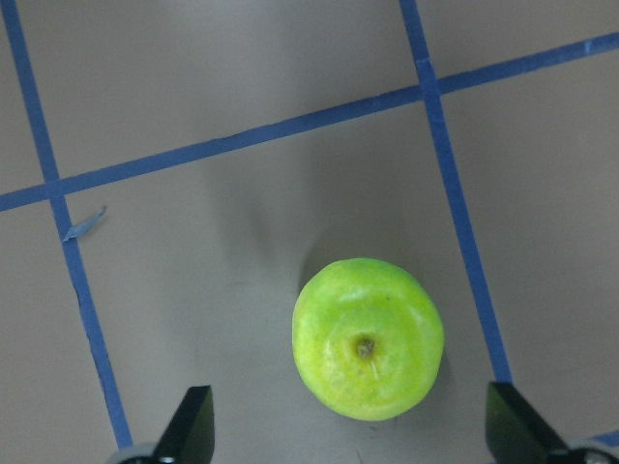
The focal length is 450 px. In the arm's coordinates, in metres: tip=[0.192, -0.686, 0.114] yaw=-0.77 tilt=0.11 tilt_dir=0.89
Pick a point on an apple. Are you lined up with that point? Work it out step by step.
Apple: pixel (368, 335)
Going straight down, the gripper lands at: (340, 350)
Gap right in the image ≈ 0.014 m
Gap up in the image ≈ 0.008 m
Image right, in the arm's axes = (cos(yaw), sin(yaw)) = (cos(-0.77), sin(-0.77)) = (0.718, -0.696)
Image up, in the arm's axes = (-sin(yaw), cos(yaw)) = (0.696, 0.718)
Move = gap right * image right + gap up * image up = 0.014 * (0.718, -0.696) + 0.008 * (0.696, 0.718) = (0.016, -0.004) m
Target = tip + move = (0.192, -0.686) + (0.016, -0.004) = (0.208, -0.690) m
Length of the move = sqrt(0.016^2 + (-0.004)^2) = 0.016 m
Lined up (within 0.02 m)? 0.016 < 0.02, so yes
